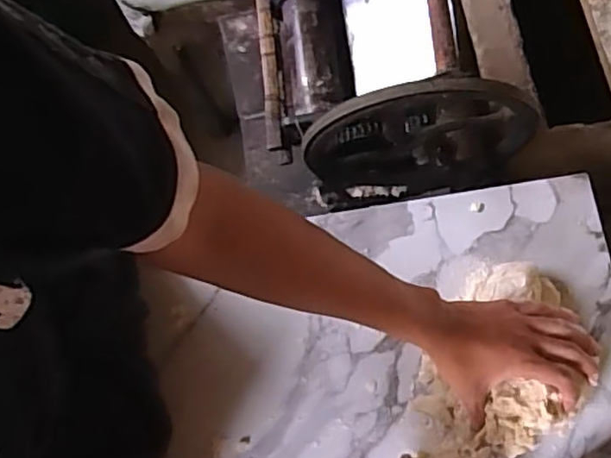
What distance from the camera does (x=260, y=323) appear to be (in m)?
0.665

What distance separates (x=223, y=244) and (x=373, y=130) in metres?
0.310

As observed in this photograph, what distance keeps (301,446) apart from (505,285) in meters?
0.248

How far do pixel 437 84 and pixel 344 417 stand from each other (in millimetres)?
329

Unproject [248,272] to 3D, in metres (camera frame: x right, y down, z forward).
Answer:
(-0.034, 0.030, 0.451)

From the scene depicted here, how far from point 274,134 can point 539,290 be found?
12.87 inches

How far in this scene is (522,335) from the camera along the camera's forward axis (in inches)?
21.48

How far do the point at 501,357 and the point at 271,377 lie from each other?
23.1 centimetres

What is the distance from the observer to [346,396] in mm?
631

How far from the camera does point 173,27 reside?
1169 millimetres

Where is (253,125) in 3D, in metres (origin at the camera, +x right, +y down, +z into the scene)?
(-0.067, -0.152, 0.969)

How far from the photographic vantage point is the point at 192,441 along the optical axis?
64.5 centimetres

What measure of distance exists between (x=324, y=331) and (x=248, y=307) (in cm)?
8.1

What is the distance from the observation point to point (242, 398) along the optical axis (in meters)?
0.647

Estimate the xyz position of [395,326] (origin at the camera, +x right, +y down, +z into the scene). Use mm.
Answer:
(78, 81, 525)

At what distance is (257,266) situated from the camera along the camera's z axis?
45.0 cm

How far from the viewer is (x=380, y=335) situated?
0.637 metres

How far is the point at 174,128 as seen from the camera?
1.269ft
